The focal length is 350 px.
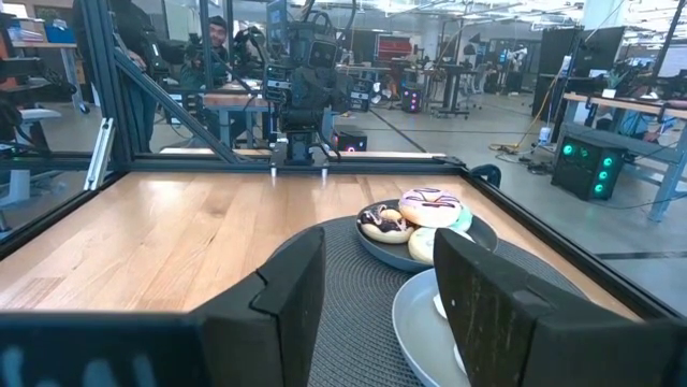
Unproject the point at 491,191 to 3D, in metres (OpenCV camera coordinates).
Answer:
(0.285, -0.001, 0.670)

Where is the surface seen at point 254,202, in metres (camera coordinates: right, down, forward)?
(-0.151, 0.017, 0.599)

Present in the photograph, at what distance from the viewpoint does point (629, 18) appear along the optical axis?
3.26 metres

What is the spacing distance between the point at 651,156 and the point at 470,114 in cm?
210.2

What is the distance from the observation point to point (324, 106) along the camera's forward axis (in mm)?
563

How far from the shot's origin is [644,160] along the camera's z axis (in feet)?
10.04

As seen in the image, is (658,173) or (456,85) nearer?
(658,173)

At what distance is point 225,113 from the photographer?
1918mm

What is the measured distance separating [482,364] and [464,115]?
4800 mm

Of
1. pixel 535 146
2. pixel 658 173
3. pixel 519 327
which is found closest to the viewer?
pixel 519 327

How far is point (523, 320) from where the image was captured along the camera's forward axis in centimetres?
6.2

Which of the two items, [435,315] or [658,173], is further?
[658,173]

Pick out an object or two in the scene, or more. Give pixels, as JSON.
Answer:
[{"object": "person", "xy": [219, 39]}]

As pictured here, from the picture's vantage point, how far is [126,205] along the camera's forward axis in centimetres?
56.5

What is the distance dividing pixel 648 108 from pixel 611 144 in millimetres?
697

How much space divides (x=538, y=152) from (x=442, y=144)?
1117 mm

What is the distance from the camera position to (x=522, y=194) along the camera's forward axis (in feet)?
10.19

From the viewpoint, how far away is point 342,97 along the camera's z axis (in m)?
0.56
